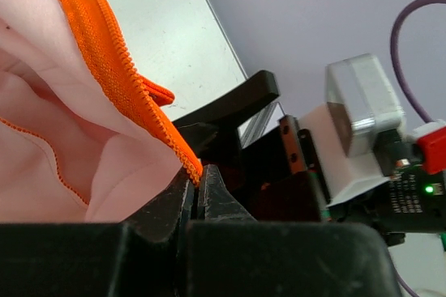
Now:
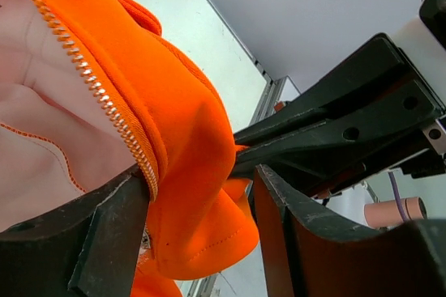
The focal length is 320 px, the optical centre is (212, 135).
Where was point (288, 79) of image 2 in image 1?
[278, 105]
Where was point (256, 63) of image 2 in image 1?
hidden
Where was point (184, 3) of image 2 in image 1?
[192, 16]
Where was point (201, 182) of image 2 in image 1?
moved
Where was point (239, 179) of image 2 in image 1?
moved
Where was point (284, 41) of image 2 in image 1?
[281, 69]
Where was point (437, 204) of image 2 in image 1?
hidden
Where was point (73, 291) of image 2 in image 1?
on the gripper
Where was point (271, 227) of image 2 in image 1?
on the gripper
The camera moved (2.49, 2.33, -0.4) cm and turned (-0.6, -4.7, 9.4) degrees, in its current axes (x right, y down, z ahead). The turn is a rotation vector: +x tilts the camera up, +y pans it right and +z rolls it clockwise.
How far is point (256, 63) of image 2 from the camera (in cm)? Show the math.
Same point in image 1: hidden, so can't triangulate
Depth by eye ≈ 71.7 cm
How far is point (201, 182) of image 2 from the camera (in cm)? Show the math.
Same point in image 1: it moved, so can't triangulate
Depth by eye ≈ 15.2 cm
